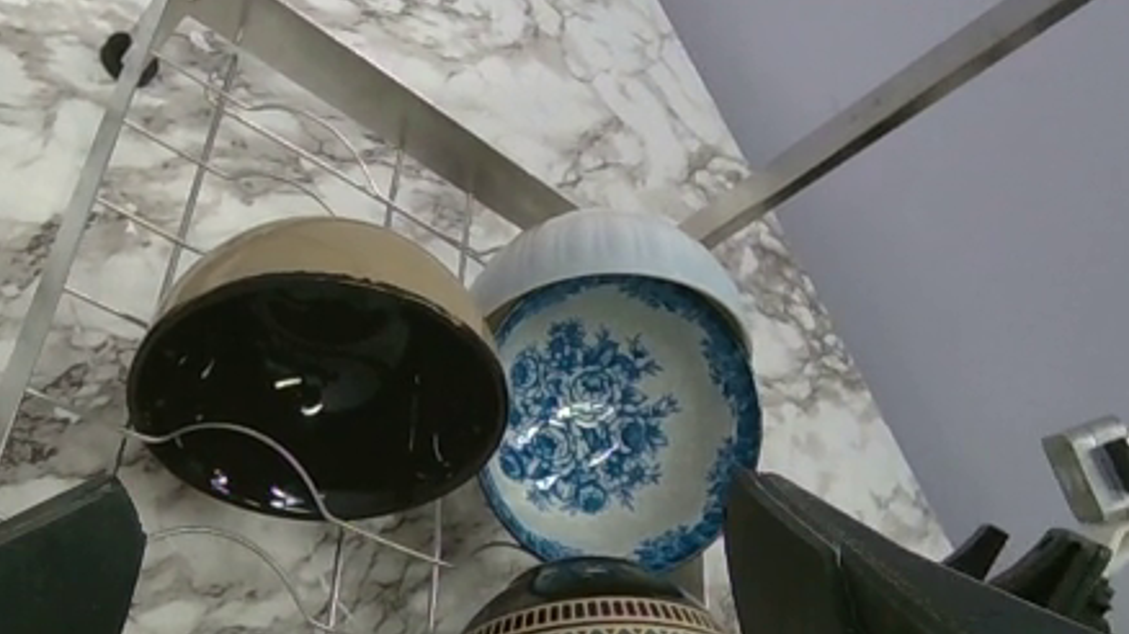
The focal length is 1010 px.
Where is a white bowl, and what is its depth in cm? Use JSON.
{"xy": [586, 240], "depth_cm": 36.2}
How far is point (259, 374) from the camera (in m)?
0.321
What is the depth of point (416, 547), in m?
0.421
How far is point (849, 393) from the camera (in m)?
0.783
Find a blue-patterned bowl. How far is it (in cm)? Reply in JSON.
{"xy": [632, 434], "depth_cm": 41.7}
